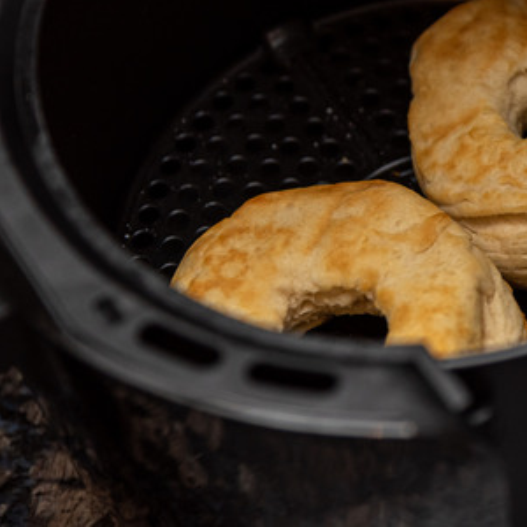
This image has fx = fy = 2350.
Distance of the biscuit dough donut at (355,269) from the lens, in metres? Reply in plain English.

The biscuit dough donut at (355,269) sits about 0.599 meters away.

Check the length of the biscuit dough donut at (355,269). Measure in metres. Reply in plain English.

About 0.083 meters, I think.

